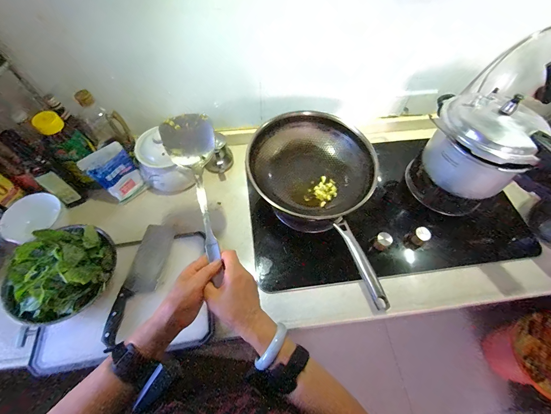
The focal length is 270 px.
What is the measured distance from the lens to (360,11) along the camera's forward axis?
788 mm

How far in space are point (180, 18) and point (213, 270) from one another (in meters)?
0.728

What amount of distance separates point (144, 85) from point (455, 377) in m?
1.628

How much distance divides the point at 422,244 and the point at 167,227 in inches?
26.05

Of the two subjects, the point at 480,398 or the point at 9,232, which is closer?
the point at 9,232

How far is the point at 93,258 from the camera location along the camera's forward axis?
574 mm

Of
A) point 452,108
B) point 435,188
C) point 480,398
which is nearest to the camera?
point 452,108

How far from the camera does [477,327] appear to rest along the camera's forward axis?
1.197 m

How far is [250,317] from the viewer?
393 millimetres

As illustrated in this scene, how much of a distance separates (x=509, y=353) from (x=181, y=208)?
1338 millimetres

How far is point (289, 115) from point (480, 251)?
59.2 cm

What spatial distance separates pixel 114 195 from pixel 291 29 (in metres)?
0.697

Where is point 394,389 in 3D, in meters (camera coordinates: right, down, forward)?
(0.517, 0.793, 1.155)

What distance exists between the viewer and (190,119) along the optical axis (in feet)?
1.594

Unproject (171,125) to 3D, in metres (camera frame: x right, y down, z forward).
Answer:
(-0.189, -0.148, 0.481)

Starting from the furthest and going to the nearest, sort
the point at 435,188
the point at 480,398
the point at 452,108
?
the point at 480,398 → the point at 435,188 → the point at 452,108

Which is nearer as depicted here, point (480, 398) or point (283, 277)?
point (283, 277)

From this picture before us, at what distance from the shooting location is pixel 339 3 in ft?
2.567

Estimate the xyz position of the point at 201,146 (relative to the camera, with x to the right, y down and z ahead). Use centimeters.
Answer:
(-13.8, -11.3, 49.4)

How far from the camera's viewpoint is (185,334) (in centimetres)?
55.9

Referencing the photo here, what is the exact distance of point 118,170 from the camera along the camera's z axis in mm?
682

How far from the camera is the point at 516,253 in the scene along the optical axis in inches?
26.20

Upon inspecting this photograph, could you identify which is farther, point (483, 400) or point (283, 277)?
point (483, 400)
